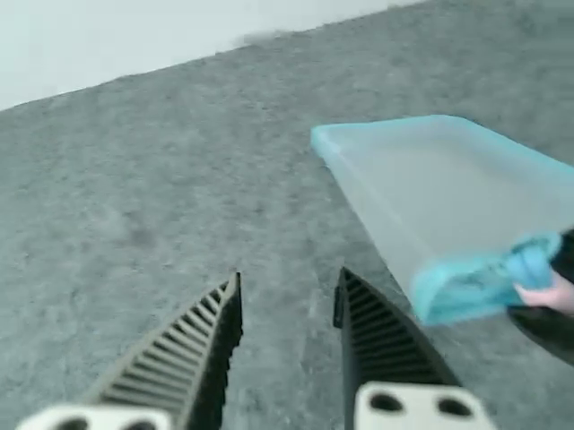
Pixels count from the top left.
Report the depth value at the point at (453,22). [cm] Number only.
43.3
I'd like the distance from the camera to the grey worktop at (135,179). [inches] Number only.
14.1
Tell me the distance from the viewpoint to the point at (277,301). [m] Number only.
0.283
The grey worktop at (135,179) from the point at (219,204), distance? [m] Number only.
0.083
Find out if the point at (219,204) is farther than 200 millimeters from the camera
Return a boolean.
True
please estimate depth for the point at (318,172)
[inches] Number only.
13.6
